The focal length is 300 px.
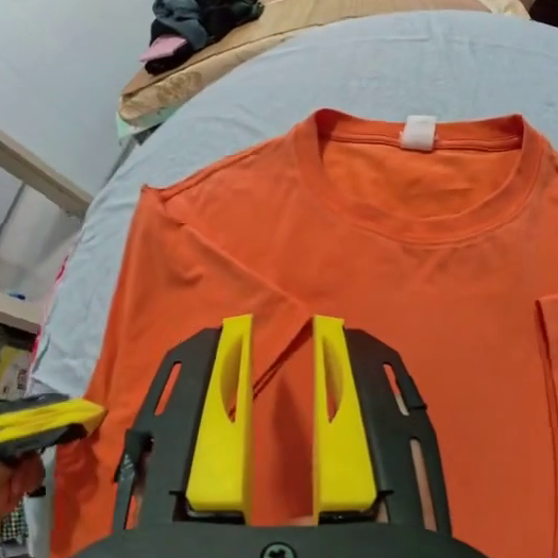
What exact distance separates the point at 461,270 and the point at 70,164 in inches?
112.95

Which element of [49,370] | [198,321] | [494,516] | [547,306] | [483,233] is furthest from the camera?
[49,370]

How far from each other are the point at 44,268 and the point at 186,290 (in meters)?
3.105

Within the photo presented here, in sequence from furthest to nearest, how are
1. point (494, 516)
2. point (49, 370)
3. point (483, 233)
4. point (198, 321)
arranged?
point (49, 370), point (198, 321), point (483, 233), point (494, 516)

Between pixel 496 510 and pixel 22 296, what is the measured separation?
11.964ft

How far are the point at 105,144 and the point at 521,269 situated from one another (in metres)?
3.037

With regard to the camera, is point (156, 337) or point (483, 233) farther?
point (156, 337)

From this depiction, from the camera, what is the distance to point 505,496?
0.143 m

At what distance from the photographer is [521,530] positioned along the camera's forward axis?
0.405 ft

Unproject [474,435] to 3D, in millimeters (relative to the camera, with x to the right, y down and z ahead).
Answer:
(151, 113, 175)

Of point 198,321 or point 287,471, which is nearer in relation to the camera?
point 287,471

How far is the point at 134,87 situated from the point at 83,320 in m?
2.072

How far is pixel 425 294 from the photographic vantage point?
0.773 ft

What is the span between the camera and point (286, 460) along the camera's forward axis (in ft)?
0.707

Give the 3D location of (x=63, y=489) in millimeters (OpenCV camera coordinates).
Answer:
(-310, 275, 278)

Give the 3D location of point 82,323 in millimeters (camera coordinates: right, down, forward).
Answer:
(-299, 56, 392)

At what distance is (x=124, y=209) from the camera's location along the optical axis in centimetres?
46.3

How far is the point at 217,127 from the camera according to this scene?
46.5 cm

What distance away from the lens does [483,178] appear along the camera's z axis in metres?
0.261

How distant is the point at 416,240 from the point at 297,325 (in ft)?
0.446

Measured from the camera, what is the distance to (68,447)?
30.0cm

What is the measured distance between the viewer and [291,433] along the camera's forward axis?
0.738ft

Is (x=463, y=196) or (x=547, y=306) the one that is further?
(x=463, y=196)
